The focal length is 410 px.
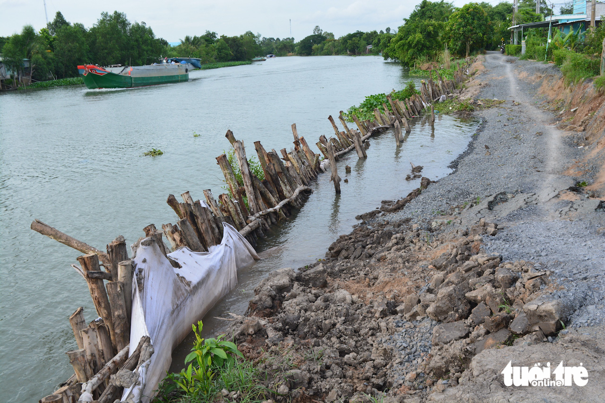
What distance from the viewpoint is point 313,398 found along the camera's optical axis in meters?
4.55

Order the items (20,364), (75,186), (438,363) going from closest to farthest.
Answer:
(438,363) < (20,364) < (75,186)

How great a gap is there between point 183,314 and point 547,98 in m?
23.6

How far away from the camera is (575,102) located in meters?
17.8

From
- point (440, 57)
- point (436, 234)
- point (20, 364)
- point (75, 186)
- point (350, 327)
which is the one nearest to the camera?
point (350, 327)

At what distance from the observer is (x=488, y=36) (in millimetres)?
55812

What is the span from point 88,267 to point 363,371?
3.68 meters

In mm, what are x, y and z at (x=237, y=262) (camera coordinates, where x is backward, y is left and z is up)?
(-8711, 1406, -1319)

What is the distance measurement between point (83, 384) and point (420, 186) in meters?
10.7

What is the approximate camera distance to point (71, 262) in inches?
403

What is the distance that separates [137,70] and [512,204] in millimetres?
66699

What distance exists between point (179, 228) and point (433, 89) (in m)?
28.0

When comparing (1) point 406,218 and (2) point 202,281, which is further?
(1) point 406,218

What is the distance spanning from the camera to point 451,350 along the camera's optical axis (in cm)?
466

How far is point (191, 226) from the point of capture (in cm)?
776

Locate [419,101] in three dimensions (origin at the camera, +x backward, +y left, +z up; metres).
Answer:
(-27.52, -7.90, 6.80)

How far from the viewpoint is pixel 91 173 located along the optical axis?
18.0 meters

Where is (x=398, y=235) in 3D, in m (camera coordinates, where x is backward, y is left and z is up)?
(-8.75, -2.06, -0.72)

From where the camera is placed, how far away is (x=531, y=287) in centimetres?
500

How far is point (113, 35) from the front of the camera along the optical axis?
79688 millimetres

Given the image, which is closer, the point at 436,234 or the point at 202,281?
the point at 202,281

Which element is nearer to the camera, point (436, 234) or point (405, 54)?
point (436, 234)

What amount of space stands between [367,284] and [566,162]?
29.1ft
